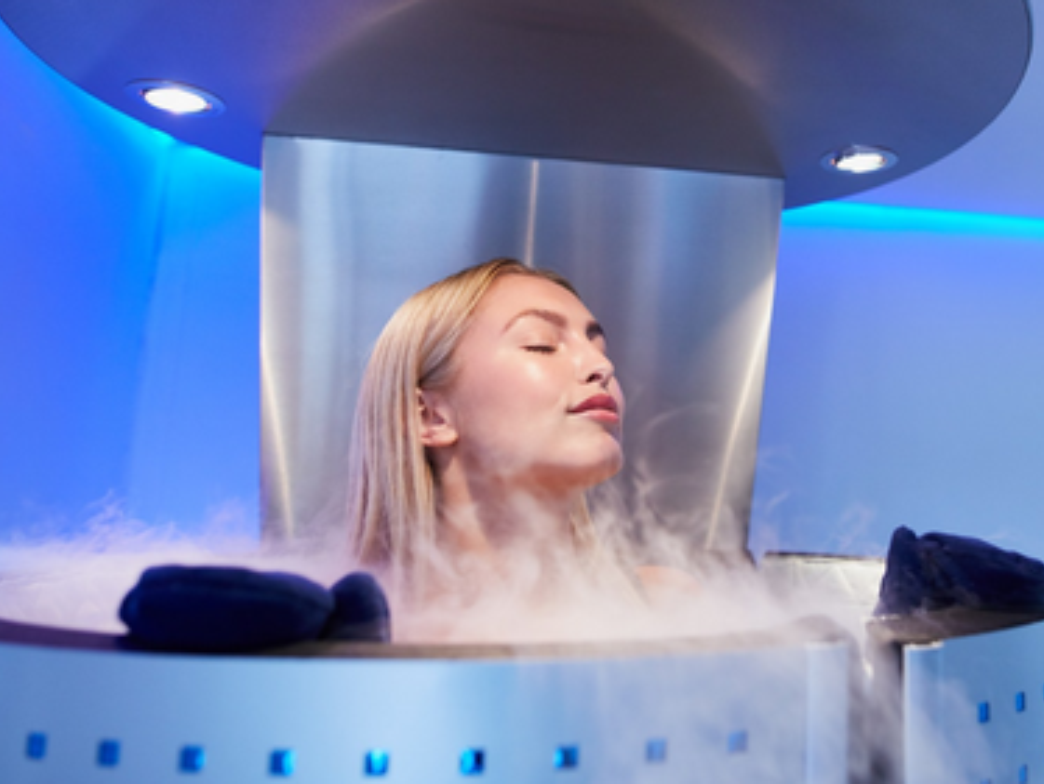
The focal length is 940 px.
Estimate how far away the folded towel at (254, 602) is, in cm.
47.9
